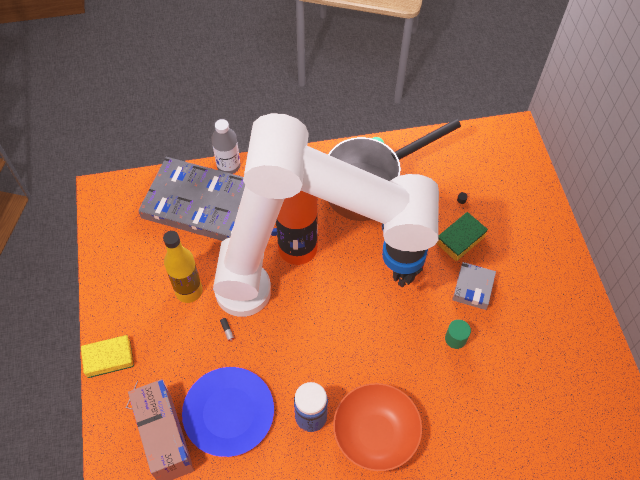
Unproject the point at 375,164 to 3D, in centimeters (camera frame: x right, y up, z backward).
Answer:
(13.3, 18.1, -177.9)

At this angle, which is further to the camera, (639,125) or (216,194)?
(216,194)

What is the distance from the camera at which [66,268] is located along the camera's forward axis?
8.186 ft

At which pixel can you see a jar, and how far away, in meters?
(310, 407), 1.364 meters

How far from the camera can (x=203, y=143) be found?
275.9cm

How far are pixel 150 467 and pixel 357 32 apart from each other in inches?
85.52

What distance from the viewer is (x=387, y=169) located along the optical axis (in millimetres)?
1758

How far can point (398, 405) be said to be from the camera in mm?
1473

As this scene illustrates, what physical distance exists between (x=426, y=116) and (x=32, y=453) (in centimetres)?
178.4

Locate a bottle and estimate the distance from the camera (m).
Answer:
(297,228), 1.517 m

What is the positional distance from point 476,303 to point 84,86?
1952 millimetres

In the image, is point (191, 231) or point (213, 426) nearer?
point (213, 426)

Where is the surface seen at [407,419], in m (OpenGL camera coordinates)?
(0.172, -0.353, -1.461)

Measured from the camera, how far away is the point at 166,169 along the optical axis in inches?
68.56

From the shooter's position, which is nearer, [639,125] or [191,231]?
[639,125]

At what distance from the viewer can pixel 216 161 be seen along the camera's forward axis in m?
1.750

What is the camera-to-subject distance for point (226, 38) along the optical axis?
3.026 meters

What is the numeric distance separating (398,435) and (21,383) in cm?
136.3

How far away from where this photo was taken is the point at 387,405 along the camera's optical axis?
4.862ft
